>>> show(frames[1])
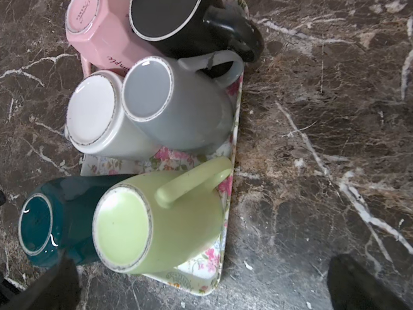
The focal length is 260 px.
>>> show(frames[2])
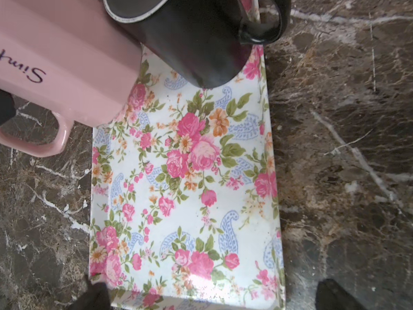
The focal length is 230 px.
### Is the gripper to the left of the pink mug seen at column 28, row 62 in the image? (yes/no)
No

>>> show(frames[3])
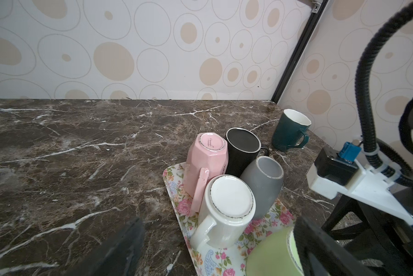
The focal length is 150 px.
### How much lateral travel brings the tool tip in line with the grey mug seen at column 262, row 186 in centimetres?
Right: 7.9 cm

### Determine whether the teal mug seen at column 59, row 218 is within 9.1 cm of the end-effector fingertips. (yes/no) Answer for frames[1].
No

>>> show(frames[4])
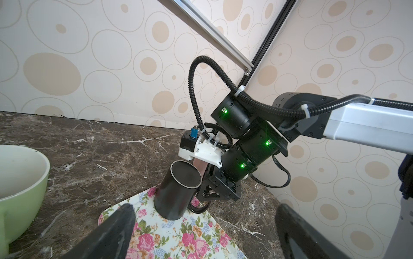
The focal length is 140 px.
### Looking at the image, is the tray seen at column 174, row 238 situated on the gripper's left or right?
Left

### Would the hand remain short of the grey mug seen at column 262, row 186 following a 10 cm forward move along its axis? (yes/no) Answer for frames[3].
Yes

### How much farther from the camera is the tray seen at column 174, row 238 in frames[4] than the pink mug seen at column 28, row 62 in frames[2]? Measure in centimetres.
16.3 cm

